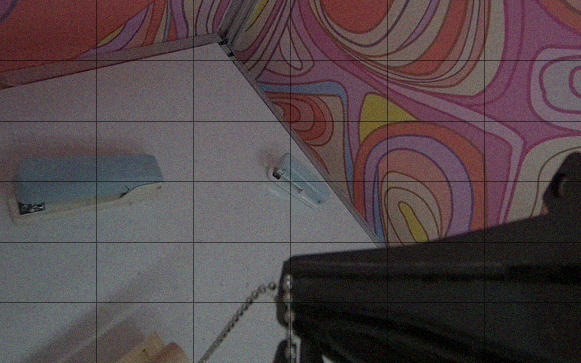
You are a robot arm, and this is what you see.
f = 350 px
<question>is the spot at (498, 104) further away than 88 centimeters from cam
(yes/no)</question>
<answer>no</answer>
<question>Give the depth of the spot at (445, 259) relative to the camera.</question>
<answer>8.2 centimeters or so.</answer>
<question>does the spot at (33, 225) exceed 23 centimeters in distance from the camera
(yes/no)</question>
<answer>yes</answer>
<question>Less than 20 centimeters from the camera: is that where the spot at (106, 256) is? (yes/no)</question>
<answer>no</answer>
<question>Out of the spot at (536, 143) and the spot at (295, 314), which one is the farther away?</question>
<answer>The spot at (536, 143) is deeper.</answer>
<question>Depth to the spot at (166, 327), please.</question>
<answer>Its depth is about 39.7 centimeters.</answer>
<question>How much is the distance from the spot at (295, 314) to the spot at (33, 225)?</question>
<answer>38.7 centimeters</answer>
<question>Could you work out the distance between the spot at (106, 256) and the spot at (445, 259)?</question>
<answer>Somewhere around 40.0 centimeters.</answer>
